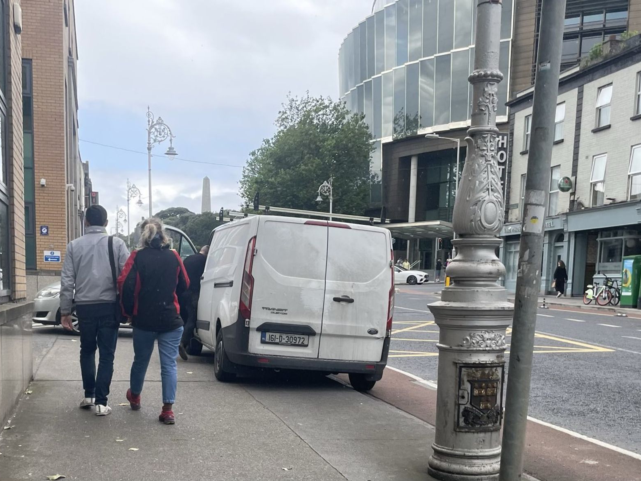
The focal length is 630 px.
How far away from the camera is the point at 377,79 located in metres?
54.1

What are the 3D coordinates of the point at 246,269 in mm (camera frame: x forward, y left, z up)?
(7236, 865, -337)

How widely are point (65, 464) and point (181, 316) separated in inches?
94.1

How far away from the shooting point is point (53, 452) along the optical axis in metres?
4.43

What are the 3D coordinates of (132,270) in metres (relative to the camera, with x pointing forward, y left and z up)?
(5.55, 1.69, -0.27)

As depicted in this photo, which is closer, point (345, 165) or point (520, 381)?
point (520, 381)

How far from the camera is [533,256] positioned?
3.93 meters

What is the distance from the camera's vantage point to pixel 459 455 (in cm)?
423

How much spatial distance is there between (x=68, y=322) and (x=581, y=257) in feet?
89.5

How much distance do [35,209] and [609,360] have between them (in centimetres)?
1941

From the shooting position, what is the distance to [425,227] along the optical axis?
4994 cm

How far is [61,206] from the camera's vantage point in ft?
74.0

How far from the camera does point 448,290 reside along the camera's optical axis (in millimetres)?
4424

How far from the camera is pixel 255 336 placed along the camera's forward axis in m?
7.20

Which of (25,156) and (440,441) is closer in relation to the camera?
(440,441)

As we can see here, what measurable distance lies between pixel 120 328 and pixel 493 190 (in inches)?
436

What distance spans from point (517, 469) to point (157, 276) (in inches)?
132

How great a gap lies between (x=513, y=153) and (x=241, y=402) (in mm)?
30384

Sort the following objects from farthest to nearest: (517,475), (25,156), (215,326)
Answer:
(25,156), (215,326), (517,475)

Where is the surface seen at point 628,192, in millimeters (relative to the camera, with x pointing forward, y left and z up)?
(25153, -12140, 1891)

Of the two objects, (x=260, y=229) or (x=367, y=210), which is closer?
(x=260, y=229)

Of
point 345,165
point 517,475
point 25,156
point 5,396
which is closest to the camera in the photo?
point 517,475

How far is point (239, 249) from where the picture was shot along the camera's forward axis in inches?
303
